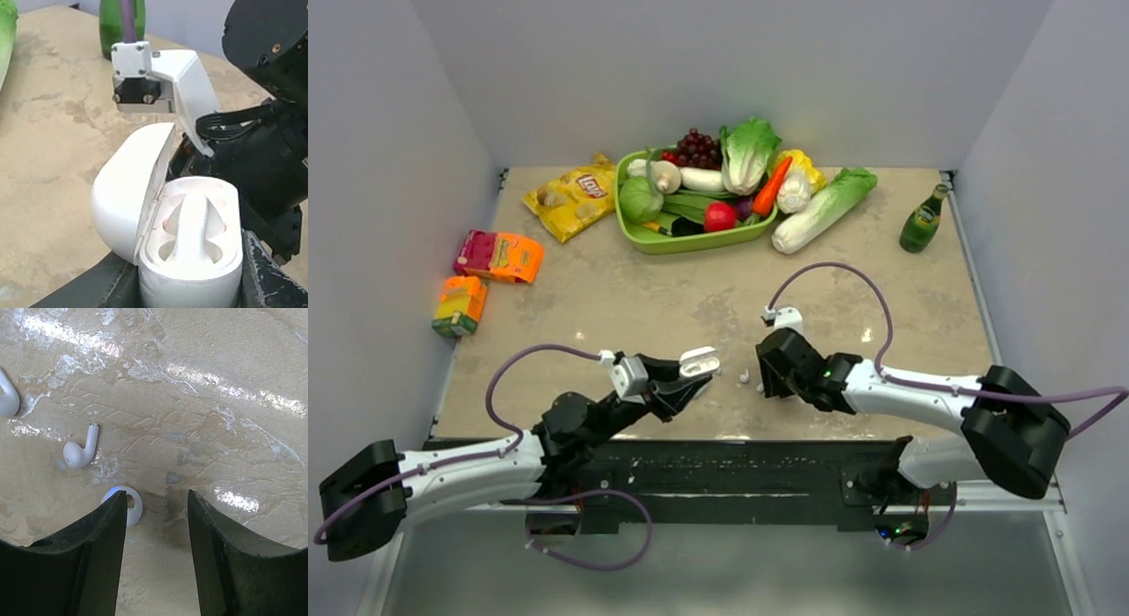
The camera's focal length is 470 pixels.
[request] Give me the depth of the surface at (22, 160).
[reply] 20.1 inches
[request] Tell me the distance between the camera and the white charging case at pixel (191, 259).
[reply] 4.1 inches
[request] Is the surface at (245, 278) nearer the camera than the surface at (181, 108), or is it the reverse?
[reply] the surface at (245, 278)
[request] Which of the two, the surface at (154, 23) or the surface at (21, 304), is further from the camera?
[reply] the surface at (154, 23)
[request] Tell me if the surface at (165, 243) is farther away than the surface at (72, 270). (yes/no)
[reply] no
